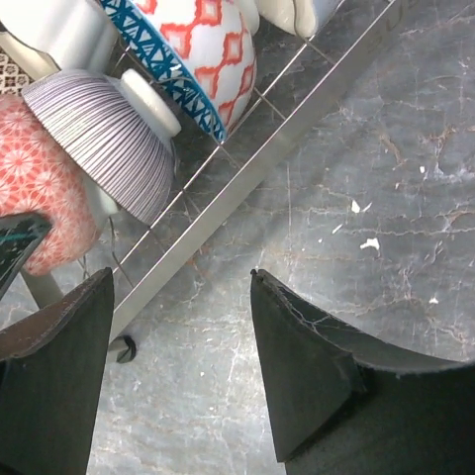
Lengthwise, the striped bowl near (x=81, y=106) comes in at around 9 centimetres.
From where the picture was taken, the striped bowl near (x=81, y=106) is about 19 centimetres away.
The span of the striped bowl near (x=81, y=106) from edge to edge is 4 centimetres.
